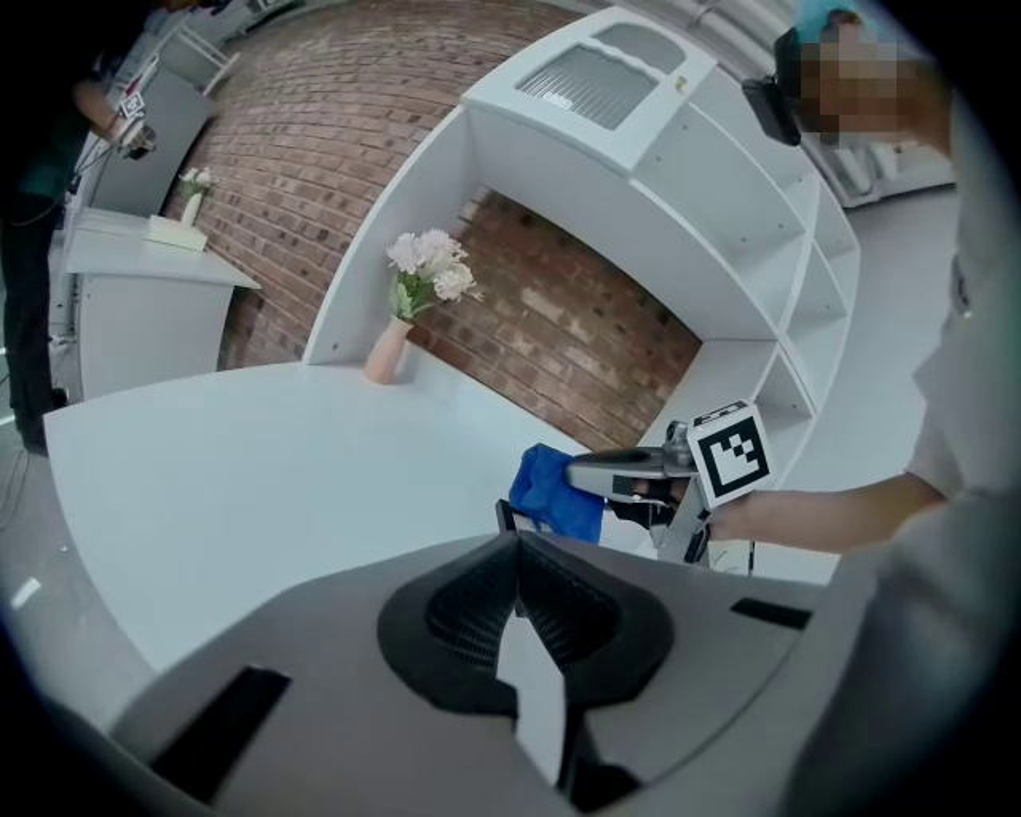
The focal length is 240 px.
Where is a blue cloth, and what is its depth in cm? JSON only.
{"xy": [540, 492], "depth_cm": 24.1}
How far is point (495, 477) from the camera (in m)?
0.38
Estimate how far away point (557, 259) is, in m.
0.56
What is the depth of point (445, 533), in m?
0.22
